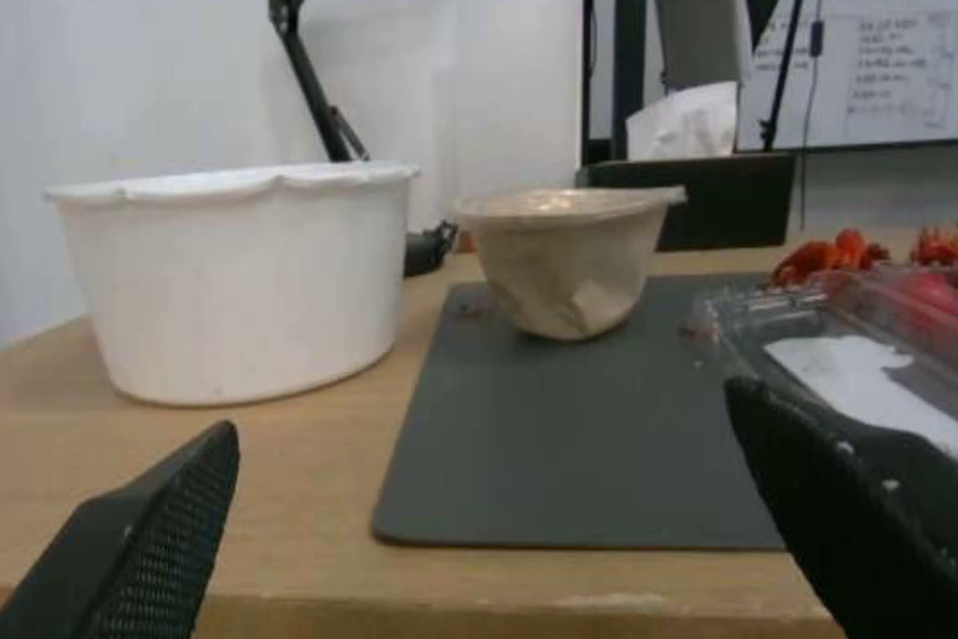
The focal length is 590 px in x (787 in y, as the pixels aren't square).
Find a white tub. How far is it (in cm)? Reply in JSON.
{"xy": [235, 277], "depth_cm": 30.1}
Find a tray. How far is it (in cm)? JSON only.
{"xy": [877, 351], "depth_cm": 30.6}
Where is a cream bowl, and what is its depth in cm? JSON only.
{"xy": [570, 254], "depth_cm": 33.9}
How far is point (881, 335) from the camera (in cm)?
32.2
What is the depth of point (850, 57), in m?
2.249
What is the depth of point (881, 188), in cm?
248.6
